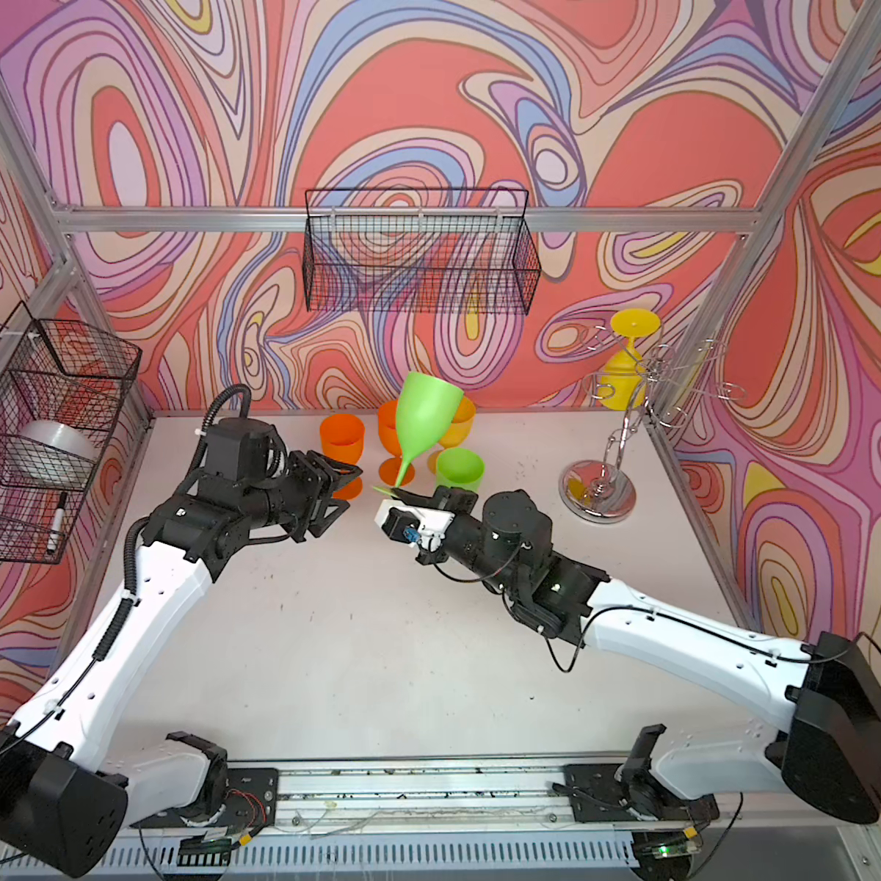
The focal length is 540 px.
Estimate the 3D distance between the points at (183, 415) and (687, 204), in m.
1.103
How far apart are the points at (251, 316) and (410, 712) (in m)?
0.794
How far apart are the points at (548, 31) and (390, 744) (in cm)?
105.4
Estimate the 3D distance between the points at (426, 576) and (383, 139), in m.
0.742
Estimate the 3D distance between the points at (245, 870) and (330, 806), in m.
0.128
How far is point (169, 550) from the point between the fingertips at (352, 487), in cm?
29.1
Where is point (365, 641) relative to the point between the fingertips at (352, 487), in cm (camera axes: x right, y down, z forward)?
1.5, 26.3, 15.9
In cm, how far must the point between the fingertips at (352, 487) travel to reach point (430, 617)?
32.4
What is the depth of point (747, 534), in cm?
98.4
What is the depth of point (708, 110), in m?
0.830
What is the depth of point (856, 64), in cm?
75.0
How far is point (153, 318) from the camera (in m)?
1.083
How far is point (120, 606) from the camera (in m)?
0.454
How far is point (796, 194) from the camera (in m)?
0.878
